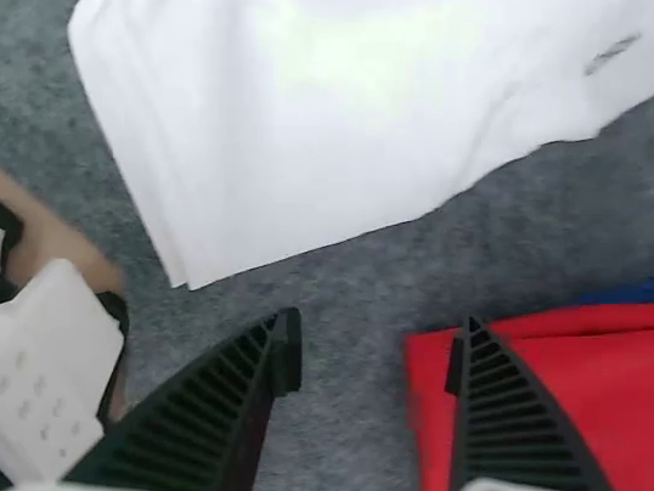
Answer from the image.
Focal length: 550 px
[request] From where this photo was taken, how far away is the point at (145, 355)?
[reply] 9.4 in
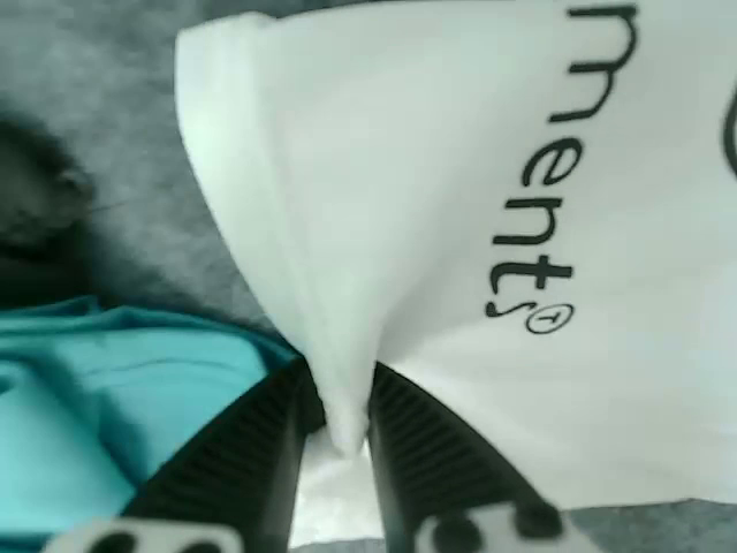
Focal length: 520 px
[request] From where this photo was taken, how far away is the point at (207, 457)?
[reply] 3.7 in
